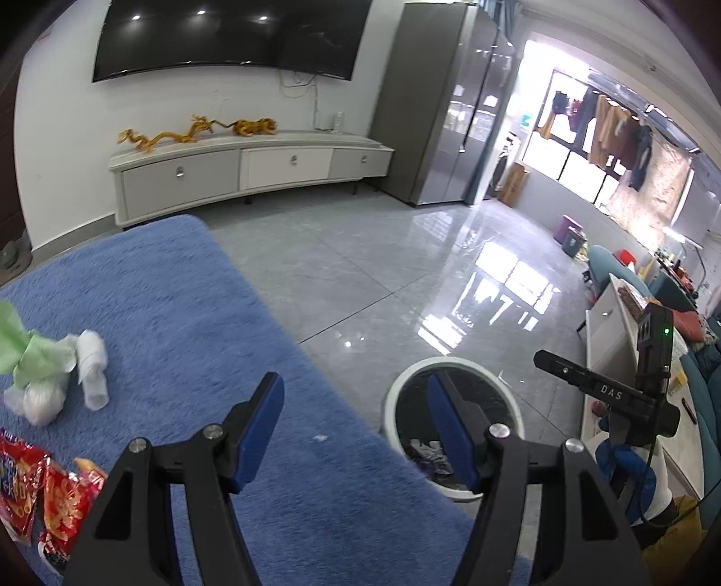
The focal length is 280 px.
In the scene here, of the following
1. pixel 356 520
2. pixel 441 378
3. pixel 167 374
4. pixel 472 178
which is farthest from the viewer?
pixel 472 178

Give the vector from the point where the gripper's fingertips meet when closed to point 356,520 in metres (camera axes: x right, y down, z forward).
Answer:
(0.000, 0.101, 0.004)

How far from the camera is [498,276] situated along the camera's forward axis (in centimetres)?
150.1

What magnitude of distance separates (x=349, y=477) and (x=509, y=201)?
13.091 ft

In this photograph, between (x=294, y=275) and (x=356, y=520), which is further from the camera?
(x=294, y=275)

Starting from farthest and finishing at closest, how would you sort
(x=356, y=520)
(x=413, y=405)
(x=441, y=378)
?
(x=413, y=405) > (x=356, y=520) > (x=441, y=378)

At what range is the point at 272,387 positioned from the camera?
10.3 cm

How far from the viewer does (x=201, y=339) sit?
0.21 meters

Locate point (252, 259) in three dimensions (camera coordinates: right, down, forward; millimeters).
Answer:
(-430, -184, 1077)

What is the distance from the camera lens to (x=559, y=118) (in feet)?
7.65

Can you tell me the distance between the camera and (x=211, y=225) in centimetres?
121.4

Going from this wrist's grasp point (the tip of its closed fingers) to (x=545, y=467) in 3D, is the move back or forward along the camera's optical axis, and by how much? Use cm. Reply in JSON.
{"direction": "back", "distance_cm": 7.2}

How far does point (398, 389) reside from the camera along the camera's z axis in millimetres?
398

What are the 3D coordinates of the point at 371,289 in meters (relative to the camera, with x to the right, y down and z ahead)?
(0.061, -0.061, 1.106)

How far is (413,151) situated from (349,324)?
1.50 meters

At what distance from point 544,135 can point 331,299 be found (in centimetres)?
373.1

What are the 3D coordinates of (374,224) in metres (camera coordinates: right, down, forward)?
(0.104, -0.471, 1.589)

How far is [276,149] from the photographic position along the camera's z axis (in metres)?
1.24

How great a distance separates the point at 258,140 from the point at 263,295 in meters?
0.84

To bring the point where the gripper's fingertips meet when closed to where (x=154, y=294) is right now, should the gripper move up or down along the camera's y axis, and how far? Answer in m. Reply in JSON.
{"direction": "up", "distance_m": 0.045}

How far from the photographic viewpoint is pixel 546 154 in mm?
2745

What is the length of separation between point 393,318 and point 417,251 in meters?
0.59

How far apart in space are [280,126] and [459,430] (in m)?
1.83

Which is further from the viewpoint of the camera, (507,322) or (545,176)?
(545,176)

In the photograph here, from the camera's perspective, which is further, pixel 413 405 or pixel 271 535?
pixel 413 405

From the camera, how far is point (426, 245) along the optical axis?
1.54 meters

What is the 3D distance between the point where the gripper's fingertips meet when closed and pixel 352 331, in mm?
783
